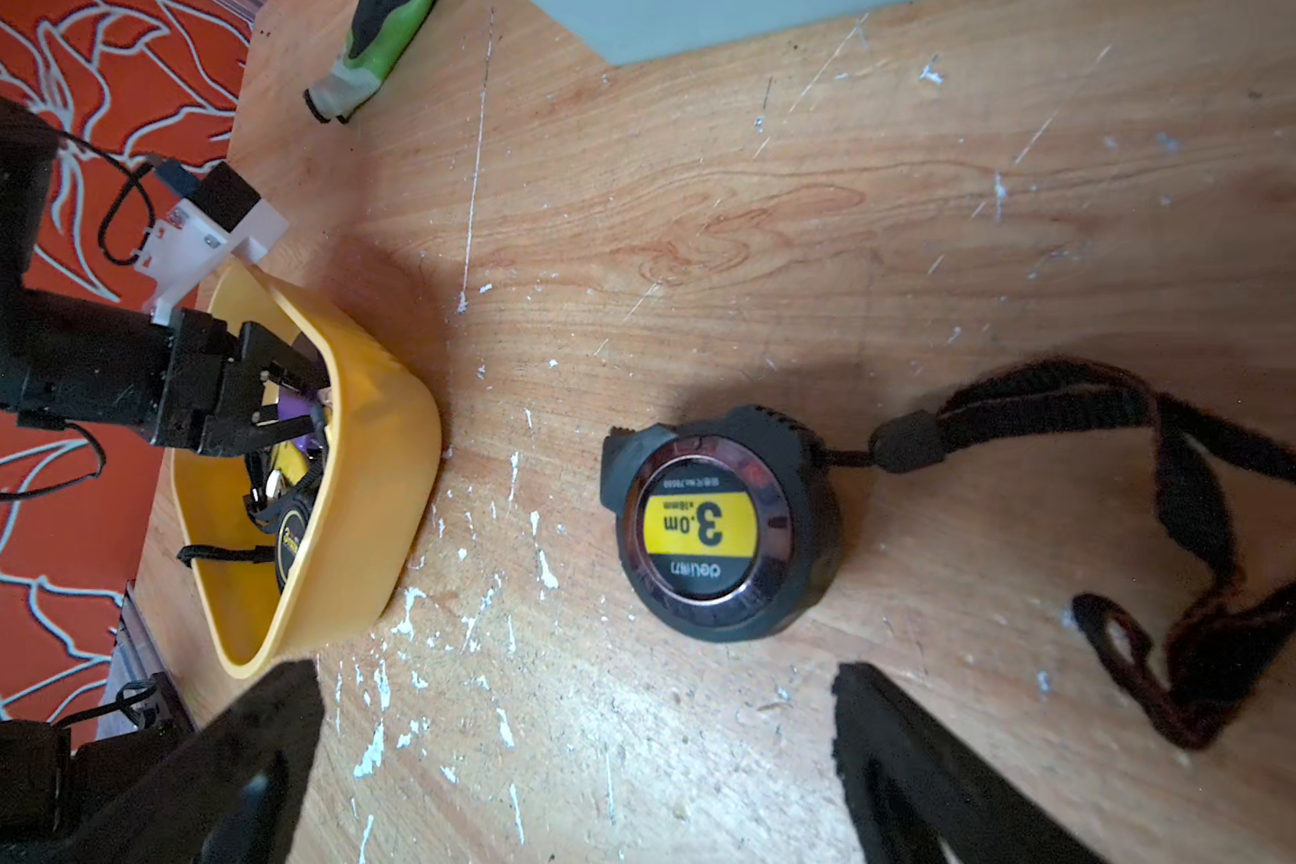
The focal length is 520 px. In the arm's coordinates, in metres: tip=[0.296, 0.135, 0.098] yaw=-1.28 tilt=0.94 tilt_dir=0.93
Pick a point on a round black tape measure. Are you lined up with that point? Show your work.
Round black tape measure: at (722, 523)
Going straight down, the gripper lands at: (718, 648)
Gap right in the image: about 0.004 m
Gap up in the image: about 0.030 m
Image right, in the arm's axes = (cos(yaw), sin(yaw)) = (cos(-1.28), sin(-1.28)) = (0.287, -0.958)
Image up, in the arm's axes = (-sin(yaw), cos(yaw)) = (0.958, 0.287)
Move = gap right * image right + gap up * image up = 0.004 * (0.287, -0.958) + 0.030 * (0.958, 0.287) = (0.030, 0.005) m
Target = tip + move = (0.296, 0.135) + (0.030, 0.005) = (0.326, 0.140) m
Distance to move = sqrt(0.030^2 + 0.005^2) = 0.030 m
Lined up (within 0.02 m)? 0.030 >= 0.02, so no
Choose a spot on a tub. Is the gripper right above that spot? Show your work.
Tub: at (379, 459)
Going straight down, the gripper lands at: (718, 648)
Gap right in the image: about -0.161 m
Gap up in the image: about 0.058 m
Image right, in the arm's axes = (cos(yaw), sin(yaw)) = (cos(-1.28), sin(-1.28)) = (0.287, -0.958)
Image up, in the arm's axes = (-sin(yaw), cos(yaw)) = (0.958, 0.287)
Move = gap right * image right + gap up * image up = -0.161 * (0.287, -0.958) + 0.058 * (0.958, 0.287) = (0.009, 0.171) m
Target = tip + move = (0.296, 0.135) + (0.009, 0.171) = (0.305, 0.306) m
Distance to move = sqrt(0.009^2 + 0.171^2) = 0.171 m
Lined up (within 0.02 m)? 0.171 >= 0.02, so no
